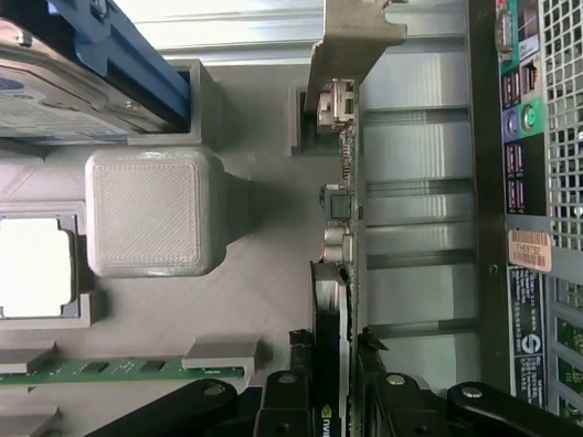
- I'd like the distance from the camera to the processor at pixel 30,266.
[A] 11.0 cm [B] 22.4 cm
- B
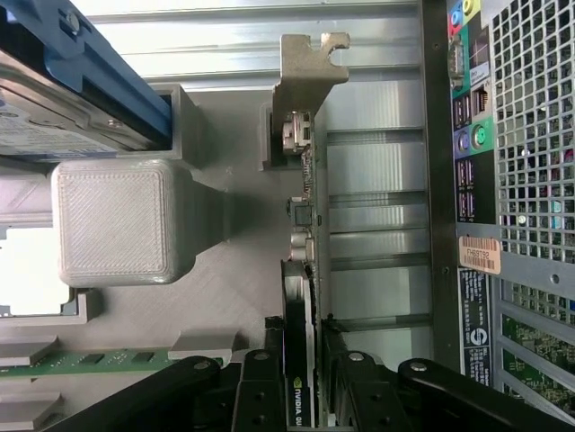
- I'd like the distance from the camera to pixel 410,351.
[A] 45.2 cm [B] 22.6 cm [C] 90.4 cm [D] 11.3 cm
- B
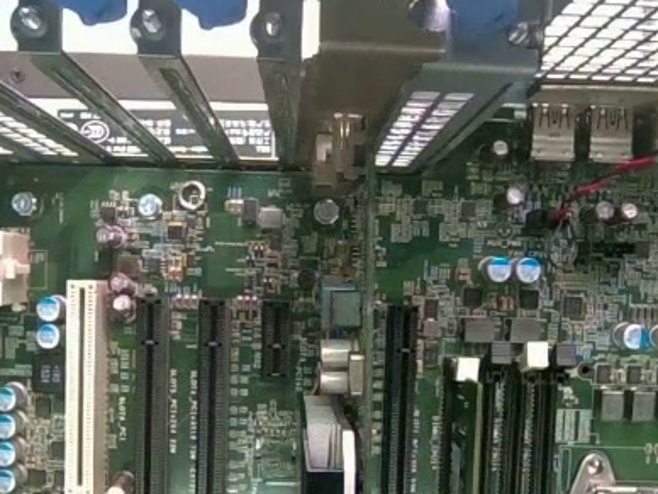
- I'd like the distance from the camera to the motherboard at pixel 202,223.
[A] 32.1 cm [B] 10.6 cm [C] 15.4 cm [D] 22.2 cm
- D
